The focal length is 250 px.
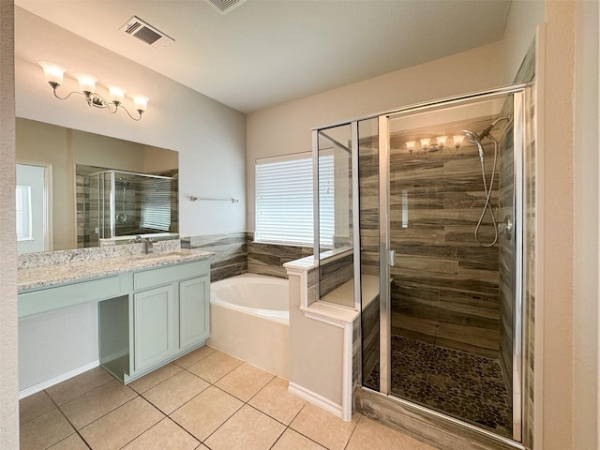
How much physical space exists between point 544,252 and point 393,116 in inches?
41.3

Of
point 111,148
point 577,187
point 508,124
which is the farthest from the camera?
point 111,148

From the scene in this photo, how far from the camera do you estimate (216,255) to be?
2961mm

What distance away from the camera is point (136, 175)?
234 cm

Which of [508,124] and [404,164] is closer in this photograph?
[508,124]

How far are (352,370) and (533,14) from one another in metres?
2.17

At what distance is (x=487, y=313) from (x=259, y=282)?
7.56 feet

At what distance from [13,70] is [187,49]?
1882 mm

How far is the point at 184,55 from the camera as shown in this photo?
2.17 m

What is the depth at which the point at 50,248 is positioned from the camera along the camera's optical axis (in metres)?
1.80

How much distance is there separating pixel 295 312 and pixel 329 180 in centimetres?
103

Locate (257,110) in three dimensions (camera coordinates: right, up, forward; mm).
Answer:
(-562, 1514, 3285)

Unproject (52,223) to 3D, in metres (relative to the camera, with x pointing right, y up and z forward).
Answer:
(-1.80, 0.01, 1.82)

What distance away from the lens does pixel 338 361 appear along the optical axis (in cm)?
160

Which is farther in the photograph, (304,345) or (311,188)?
(311,188)

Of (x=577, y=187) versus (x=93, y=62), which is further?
(x=93, y=62)

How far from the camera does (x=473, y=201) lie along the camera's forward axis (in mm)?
2068

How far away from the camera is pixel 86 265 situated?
6.05 ft

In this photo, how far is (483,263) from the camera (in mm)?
2113

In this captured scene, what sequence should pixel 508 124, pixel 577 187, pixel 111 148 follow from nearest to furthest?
pixel 577 187 → pixel 508 124 → pixel 111 148

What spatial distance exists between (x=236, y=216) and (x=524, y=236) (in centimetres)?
284

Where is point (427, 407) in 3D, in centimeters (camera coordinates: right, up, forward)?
(77, -110, 150)

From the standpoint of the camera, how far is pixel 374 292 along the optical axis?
1.69m
